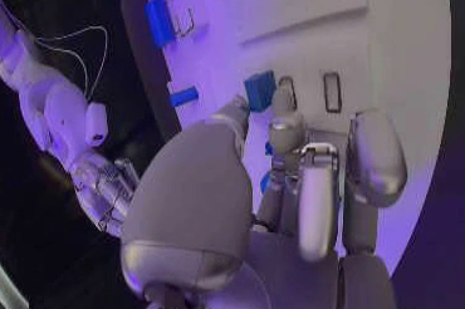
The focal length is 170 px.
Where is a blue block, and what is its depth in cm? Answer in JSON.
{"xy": [160, 21], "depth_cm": 21.3}
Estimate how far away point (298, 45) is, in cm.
11.6
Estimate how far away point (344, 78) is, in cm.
10.0
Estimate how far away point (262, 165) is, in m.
0.21
